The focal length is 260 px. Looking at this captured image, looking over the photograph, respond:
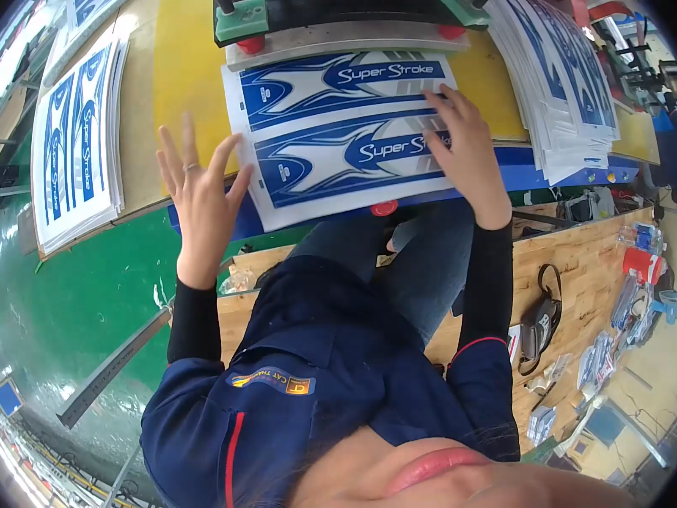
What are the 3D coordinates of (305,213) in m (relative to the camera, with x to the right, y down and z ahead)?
(-0.043, -0.052, 0.333)

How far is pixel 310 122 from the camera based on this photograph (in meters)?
0.281

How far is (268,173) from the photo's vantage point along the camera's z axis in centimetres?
29.6

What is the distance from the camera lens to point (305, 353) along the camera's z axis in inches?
9.76

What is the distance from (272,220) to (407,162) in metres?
0.190

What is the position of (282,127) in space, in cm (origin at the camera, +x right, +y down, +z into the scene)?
(-6.7, -15.2, 28.1)

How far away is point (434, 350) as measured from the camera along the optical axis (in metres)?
0.669

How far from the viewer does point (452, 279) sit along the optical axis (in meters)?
0.502

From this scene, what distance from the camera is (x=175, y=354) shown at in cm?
29.2

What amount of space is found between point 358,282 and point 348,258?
2.01 inches

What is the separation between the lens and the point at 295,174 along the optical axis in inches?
11.82

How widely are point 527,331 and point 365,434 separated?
783 mm

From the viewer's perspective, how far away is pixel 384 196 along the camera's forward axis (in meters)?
0.333

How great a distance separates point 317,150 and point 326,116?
45 millimetres

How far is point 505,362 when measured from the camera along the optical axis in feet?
0.886

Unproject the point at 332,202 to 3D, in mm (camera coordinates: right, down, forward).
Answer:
(-8, -66, 331)

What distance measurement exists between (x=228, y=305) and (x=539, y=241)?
927 mm
